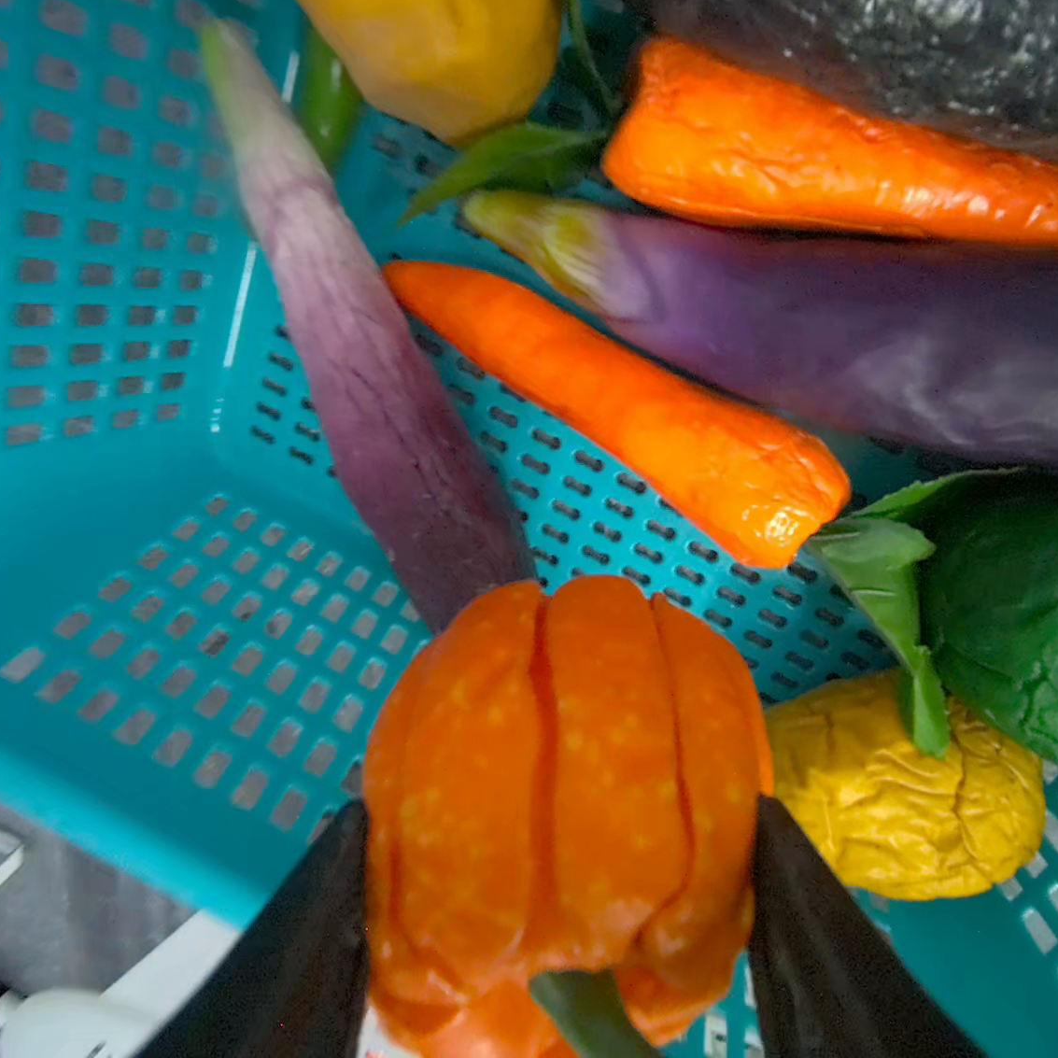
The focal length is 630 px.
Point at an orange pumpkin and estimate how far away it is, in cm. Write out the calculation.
Pixel: (568, 752)
Edges: (371, 820), (756, 813)
Span in the image = sqrt((756 - 371)^2 + (820 - 813)^2) = 385 px
Physical span ≈ 5.2 cm
Distance = focal length * physical span / span in the image = 630 * 5.2 / 385 = 8.5 cm
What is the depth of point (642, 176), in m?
0.145
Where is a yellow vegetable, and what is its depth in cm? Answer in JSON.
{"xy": [923, 826], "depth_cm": 16.4}
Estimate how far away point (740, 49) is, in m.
0.128
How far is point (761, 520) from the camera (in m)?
0.158
